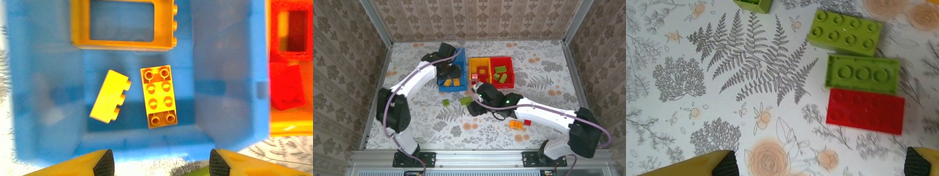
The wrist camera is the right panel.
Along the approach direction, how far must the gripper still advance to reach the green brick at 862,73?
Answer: 12.4 cm
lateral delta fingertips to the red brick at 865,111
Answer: 3.9 cm to the right
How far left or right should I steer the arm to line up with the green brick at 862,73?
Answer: 4.0 cm to the right
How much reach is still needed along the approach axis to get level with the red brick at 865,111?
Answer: 9.5 cm
